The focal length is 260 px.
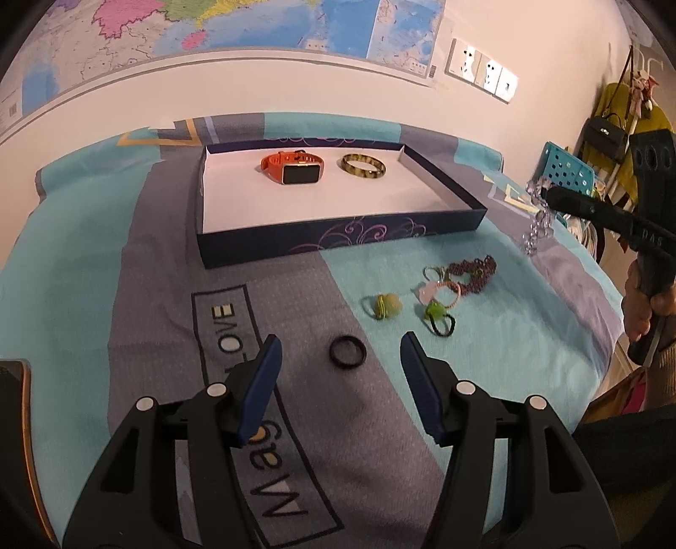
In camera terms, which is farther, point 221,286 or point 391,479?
point 221,286

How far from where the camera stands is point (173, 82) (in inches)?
9.53

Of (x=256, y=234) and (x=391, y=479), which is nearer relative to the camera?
(x=391, y=479)

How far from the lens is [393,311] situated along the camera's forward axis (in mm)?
172

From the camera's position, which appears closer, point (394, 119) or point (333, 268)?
point (333, 268)

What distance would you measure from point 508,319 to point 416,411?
12.8cm

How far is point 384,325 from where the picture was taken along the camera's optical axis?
0.554 ft

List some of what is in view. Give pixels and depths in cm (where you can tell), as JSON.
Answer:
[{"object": "black ring", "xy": [347, 353]}, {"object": "yellow-brown bangle", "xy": [363, 166]}, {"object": "yellow-green hair tie", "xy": [382, 306]}, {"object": "dark red chain", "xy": [475, 273]}, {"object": "orange watch", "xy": [293, 167], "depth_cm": 25.5}, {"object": "dark blue tray", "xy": [338, 243], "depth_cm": 20.8}]

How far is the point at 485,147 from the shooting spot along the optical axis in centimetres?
54.3

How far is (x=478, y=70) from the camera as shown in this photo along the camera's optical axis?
0.378m

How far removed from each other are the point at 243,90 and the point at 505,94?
603 mm

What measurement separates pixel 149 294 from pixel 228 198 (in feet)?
0.415

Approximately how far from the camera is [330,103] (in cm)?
37.2

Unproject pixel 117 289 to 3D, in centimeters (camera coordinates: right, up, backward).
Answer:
(-16.5, -1.2, -13.9)

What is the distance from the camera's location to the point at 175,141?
295mm

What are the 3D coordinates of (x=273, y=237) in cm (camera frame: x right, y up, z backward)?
(-4.7, 2.4, -17.8)

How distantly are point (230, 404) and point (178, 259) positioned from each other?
14.3 cm

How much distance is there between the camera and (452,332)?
0.174m
